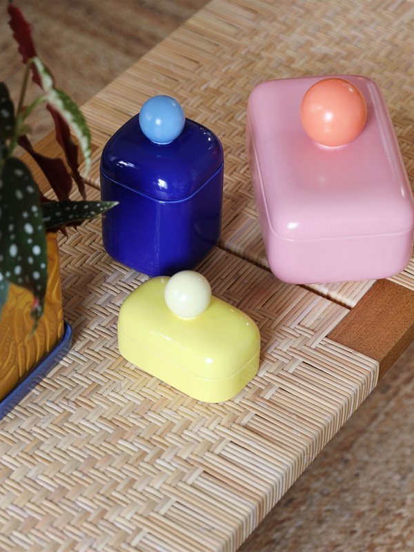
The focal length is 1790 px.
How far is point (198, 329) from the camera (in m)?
1.467
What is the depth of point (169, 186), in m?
1.502
